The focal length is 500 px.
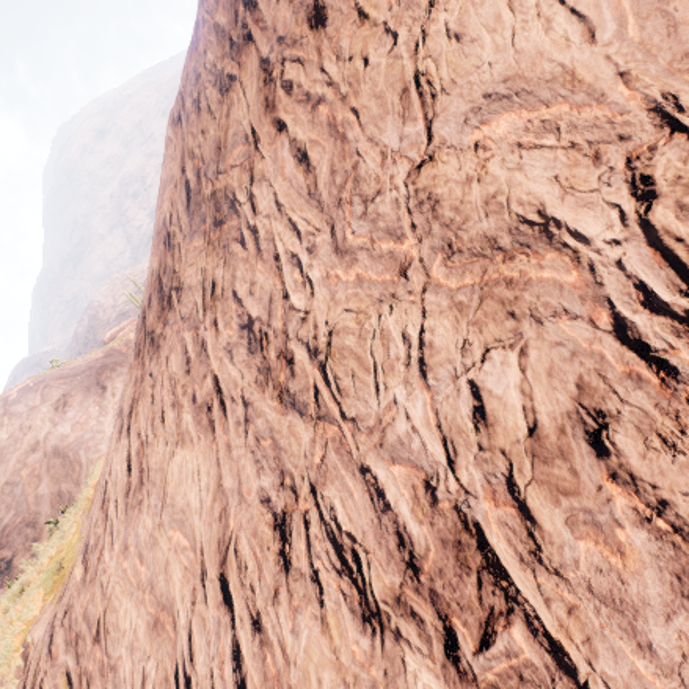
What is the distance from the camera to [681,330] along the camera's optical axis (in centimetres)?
206

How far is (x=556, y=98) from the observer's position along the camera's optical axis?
2.53m

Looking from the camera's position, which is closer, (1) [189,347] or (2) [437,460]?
(2) [437,460]

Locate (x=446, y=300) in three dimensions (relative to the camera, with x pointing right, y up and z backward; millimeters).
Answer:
(538, 243, -2828)

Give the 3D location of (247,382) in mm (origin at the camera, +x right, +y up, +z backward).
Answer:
(-854, -321, -4237)

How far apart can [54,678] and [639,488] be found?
6.79 metres

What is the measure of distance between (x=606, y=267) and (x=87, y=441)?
25.2 meters

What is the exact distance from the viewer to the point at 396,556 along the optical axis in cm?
274

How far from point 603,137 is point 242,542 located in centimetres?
346

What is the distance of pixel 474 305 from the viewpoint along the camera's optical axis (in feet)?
8.84

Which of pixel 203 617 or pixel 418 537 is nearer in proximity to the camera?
pixel 418 537

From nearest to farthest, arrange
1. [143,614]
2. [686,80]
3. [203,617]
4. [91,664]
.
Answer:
[686,80] < [203,617] < [143,614] < [91,664]

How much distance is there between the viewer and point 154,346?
6533 mm

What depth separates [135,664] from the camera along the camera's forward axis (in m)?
4.72

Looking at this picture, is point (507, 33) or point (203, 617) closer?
point (507, 33)

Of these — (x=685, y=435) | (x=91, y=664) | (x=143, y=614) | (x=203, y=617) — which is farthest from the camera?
(x=91, y=664)

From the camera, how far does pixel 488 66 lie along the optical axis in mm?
2820

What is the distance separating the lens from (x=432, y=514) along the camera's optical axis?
265 cm

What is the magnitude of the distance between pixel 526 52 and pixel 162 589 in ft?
16.7

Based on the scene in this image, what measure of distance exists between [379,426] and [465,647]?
1.15m

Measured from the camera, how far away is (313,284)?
3750 millimetres

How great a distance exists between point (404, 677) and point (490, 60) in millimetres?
3247

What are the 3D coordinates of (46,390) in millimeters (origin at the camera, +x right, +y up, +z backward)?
(-16741, -2546, -26375)
